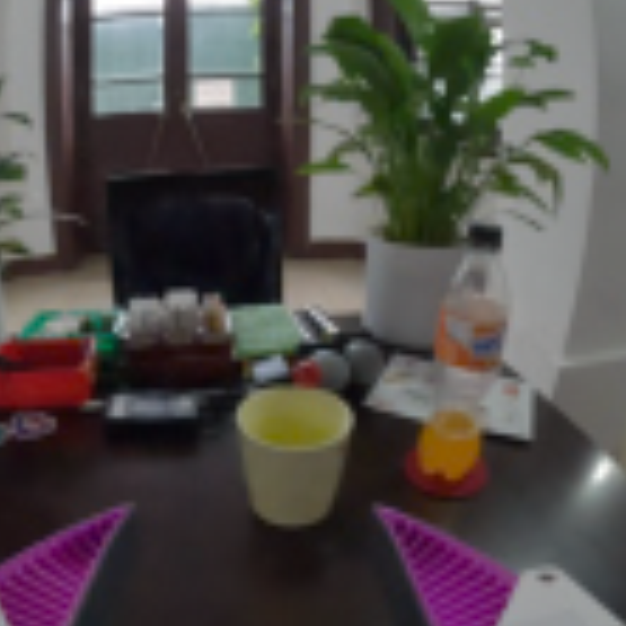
Can you tell how far the spot at 183,31 is from the camera? Give it in m. Answer: About 3.066 meters.
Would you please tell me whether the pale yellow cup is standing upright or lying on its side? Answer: The pale yellow cup is standing upright.
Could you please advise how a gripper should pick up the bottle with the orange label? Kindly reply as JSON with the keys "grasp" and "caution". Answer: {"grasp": "Close the fingers gently around the sides of the bottle and lift it straight up", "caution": "Avoid squeezing hard, as the bottle may deform, and keep it level so the drink stays settled"}
Which is further into the scene, the yellow-green cup at 296,453 or the red container at 36,375? Answer: The red container.
Compute the depth of the point at 64,420 in camera coordinates. Give it in m. Answer: About 0.432 meters.
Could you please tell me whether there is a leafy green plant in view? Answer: Yes, there is.
